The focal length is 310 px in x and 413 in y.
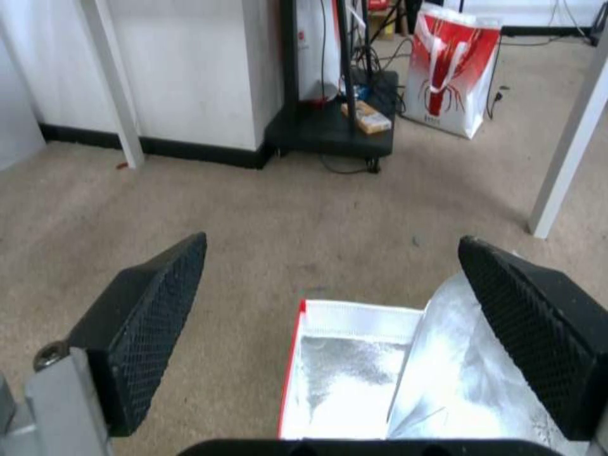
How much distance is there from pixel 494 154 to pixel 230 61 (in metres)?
0.913

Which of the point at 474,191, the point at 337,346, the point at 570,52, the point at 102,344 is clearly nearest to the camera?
the point at 102,344

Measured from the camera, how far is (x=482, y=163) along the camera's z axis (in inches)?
40.07

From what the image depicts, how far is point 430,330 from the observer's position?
224mm

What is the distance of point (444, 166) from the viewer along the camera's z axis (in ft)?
3.308

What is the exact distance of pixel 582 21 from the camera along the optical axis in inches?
87.19

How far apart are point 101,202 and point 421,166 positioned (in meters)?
0.999

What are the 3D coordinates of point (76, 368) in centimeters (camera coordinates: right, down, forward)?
(-4.7, 2.2, 6.3)

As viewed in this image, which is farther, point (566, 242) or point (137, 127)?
point (137, 127)

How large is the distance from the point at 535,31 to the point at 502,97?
1.393 metres

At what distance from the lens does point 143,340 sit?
0.254 feet

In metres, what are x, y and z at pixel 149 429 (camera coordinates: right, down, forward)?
(-0.237, 0.228, 0.465)

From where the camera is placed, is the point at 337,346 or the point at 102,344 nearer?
the point at 102,344

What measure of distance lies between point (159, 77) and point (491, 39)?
1078 mm

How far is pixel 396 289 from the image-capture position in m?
0.659

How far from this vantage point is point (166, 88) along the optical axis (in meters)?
0.973

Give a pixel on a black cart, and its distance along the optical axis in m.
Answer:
[332, 129], 1.021 m

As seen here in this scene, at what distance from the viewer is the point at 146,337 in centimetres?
7.9
